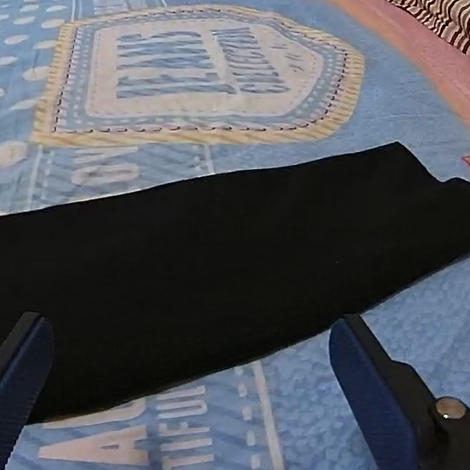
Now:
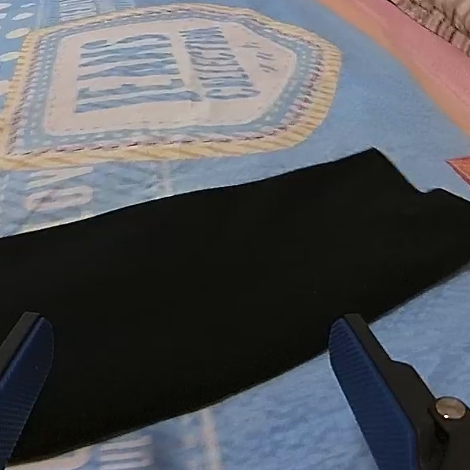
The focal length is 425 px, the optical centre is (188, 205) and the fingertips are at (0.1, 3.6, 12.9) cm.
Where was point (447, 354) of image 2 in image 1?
[469, 319]
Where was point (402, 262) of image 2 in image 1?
[426, 239]
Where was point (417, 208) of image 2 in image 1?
[436, 195]
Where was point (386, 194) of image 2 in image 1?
[408, 182]
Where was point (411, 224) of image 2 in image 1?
[431, 209]
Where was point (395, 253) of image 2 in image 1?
[420, 231]
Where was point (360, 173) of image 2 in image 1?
[385, 164]
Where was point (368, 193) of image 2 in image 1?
[393, 181]
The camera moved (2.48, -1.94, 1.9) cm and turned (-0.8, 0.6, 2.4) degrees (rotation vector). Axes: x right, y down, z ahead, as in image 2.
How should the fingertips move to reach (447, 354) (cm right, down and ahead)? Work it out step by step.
In image 1: (469, 319)
Lens distortion: too large to triangulate
Depth by eye ≈ 16.6 cm
Right of the camera ≈ 12.3 cm
Down from the camera ≈ 7.1 cm
From the fingertips = (right, down, depth) − fingertips = (12.3, 7.1, 16.6) − (0.1, 3.6, 12.9) = (12.2, 3.5, 3.7) cm
Between the fingers? no
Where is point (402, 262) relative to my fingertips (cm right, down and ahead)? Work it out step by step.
In image 1: (426, 239)
Lens distortion: too large to triangulate
Depth by eye ≈ 20.4 cm
Right of the camera ≈ 11.3 cm
Down from the camera ≈ 3.0 cm
From the fingertips = (right, down, depth) − fingertips = (11.3, 3.0, 20.4) − (0.1, 3.6, 12.9) = (11.2, -0.6, 7.5) cm
Between the fingers? no
